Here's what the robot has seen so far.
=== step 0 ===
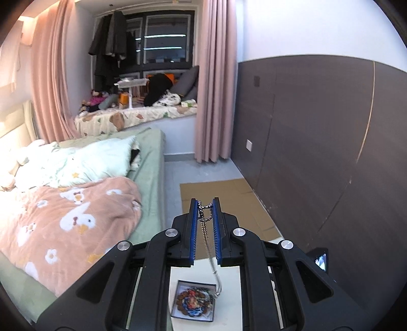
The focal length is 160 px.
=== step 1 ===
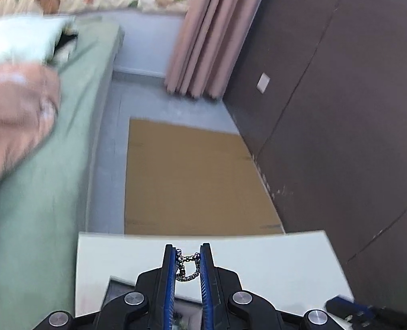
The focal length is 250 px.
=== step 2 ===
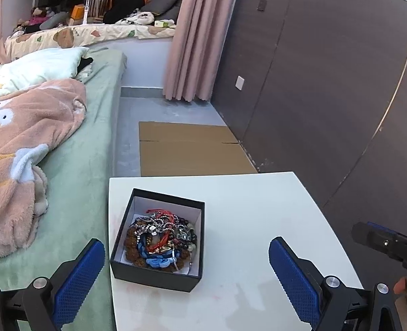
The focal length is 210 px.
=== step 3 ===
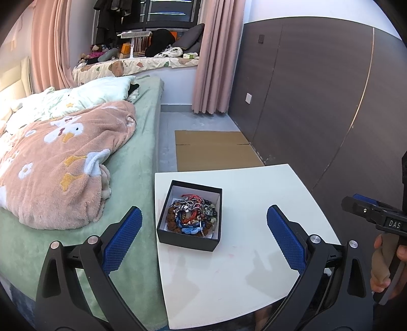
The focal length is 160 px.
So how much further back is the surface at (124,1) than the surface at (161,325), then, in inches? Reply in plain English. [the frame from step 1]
The surface at (124,1) is more remote from the camera than the surface at (161,325) by 46.5 in.
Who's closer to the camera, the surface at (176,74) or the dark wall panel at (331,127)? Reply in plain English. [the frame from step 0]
In the comparison between the surface at (176,74) and the dark wall panel at (331,127), the closer to the camera is the dark wall panel at (331,127).
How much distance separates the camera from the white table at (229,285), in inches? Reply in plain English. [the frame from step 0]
The estimated depth of the white table at (229,285) from the camera is 14.5 in.
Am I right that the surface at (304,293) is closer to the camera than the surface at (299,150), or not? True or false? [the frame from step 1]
true
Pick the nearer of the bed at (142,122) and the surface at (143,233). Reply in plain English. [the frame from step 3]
Between the bed at (142,122) and the surface at (143,233), the one more in the foreground is the surface at (143,233).
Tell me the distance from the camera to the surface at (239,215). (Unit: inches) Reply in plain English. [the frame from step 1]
The range from the camera to the surface at (239,215) is 41.2 in.
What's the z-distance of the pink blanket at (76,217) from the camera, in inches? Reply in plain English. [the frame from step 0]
The distance from the camera to the pink blanket at (76,217) comes out to 16.8 in.
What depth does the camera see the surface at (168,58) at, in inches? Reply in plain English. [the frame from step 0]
The camera sees the surface at (168,58) at a depth of 83.0 in.
